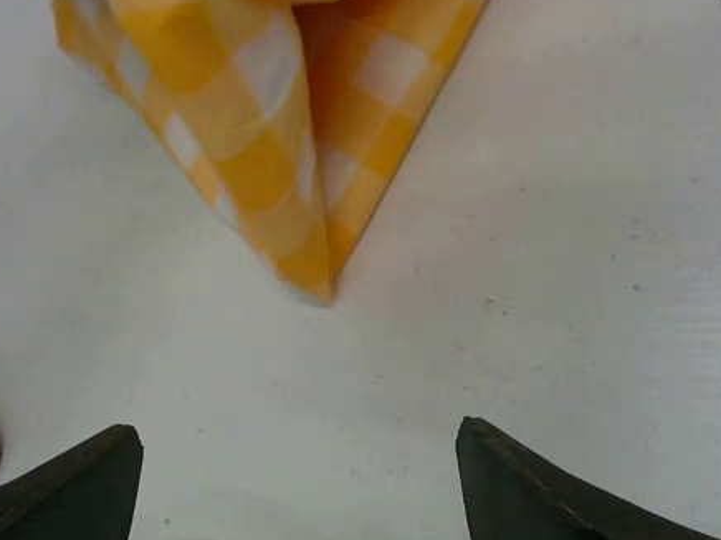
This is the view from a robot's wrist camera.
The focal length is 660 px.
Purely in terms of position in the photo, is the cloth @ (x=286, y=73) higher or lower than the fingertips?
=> higher
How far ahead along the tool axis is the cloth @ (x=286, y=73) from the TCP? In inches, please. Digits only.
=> 5.1
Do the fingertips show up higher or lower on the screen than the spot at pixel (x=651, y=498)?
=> higher
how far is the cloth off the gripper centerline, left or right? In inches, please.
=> left: 0.2
